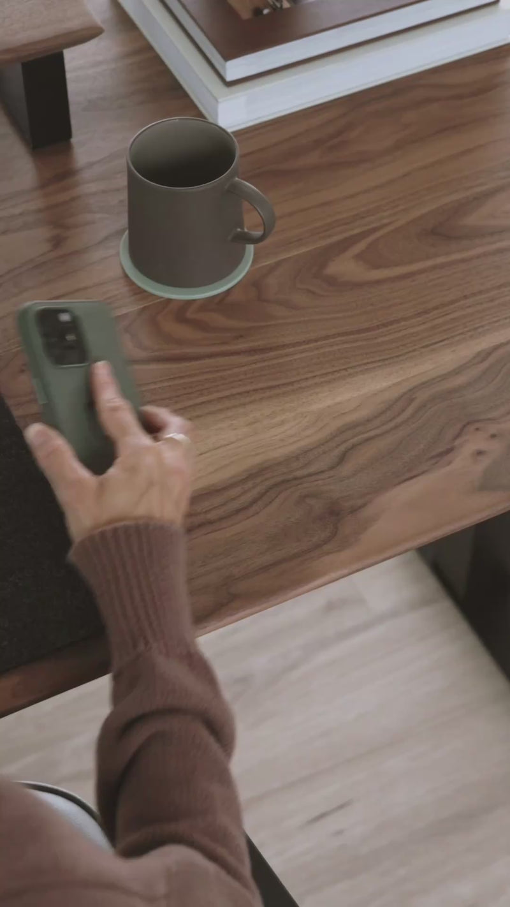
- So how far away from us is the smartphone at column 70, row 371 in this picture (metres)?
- About 1.092 m from the camera.
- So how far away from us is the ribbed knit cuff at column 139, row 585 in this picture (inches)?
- Its depth is about 40.7 in.
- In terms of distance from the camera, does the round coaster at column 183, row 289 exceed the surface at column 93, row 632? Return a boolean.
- True
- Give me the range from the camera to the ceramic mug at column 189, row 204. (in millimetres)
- Approximately 1177 mm.
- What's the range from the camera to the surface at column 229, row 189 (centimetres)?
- 119.2 cm from the camera.
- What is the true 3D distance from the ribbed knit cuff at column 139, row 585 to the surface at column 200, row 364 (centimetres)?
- Somewhere around 24.3 cm.
